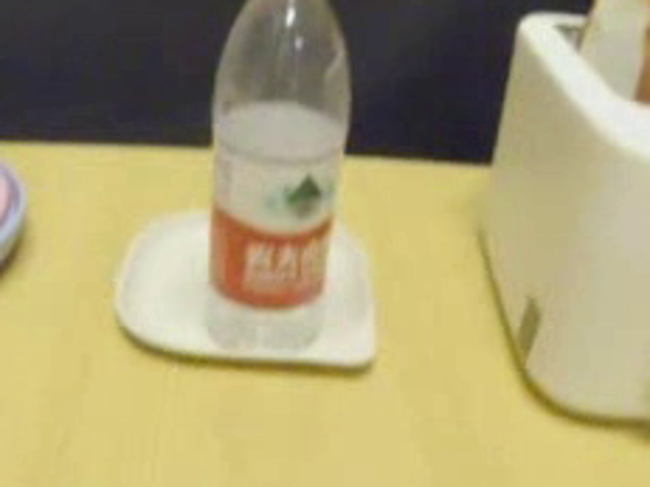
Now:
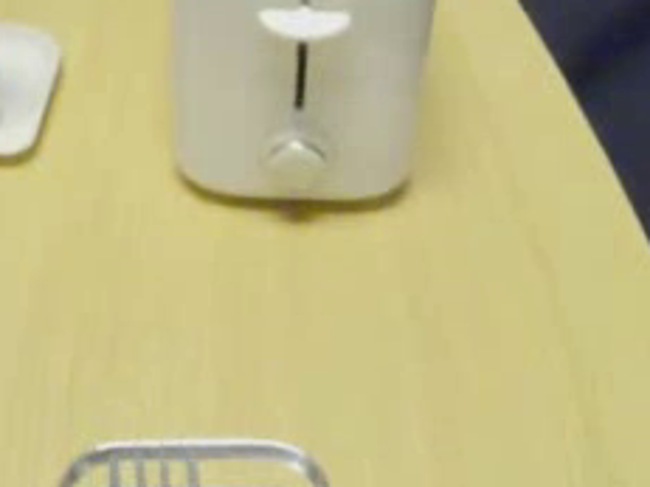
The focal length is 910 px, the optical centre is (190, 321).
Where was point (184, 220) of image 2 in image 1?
[547, 440]
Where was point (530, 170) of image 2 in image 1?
out of view
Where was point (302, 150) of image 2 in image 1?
out of view
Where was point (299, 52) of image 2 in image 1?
out of view
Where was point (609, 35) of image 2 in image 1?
out of view
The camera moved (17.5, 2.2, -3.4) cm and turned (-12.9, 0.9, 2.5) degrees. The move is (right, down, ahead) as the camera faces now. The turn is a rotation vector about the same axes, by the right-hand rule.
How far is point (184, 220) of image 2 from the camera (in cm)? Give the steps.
Match in image 1: (547, 440)
Lens distortion: too large to triangulate
Estimated depth ≈ 46.1 cm
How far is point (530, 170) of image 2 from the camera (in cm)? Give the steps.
Match in image 1: out of view, so can't triangulate
Estimated depth ≈ 47.7 cm
